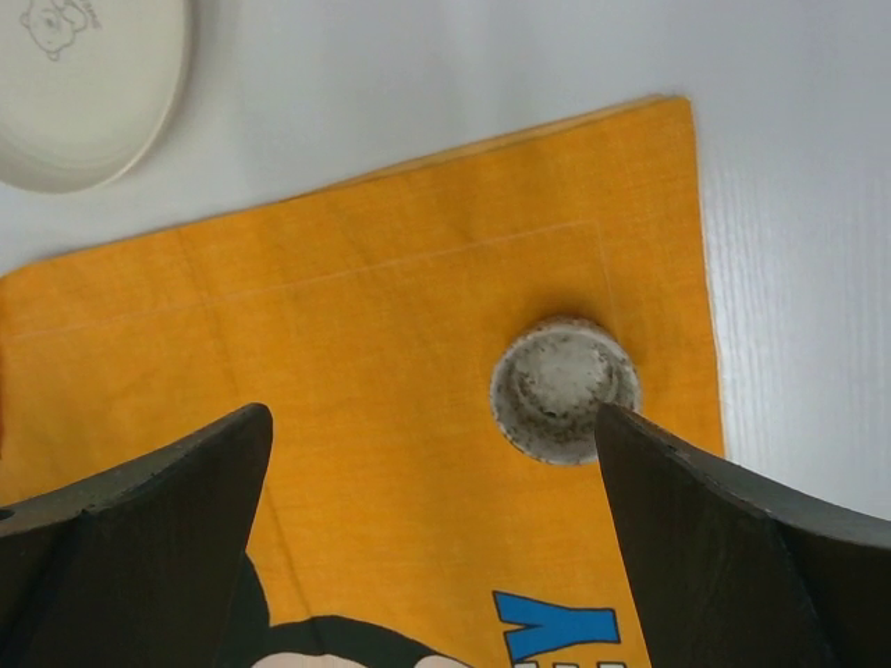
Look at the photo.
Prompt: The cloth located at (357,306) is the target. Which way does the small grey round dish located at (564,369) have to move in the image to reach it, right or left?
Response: left

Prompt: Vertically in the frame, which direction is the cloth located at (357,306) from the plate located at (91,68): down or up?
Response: down

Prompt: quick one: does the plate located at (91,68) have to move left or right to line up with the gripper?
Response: right

